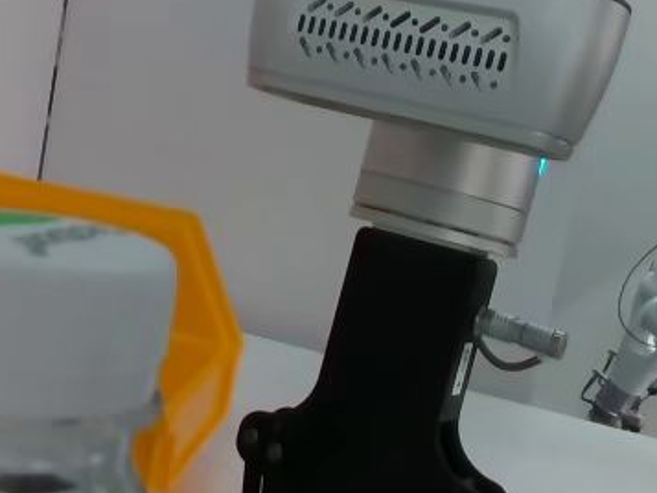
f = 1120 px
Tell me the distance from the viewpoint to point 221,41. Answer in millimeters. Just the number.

822

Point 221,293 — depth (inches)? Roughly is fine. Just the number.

22

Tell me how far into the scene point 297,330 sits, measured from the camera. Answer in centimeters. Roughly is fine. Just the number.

85

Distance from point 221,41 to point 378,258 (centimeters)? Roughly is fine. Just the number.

51

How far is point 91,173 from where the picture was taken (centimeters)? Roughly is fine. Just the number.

86

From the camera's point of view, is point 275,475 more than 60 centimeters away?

no

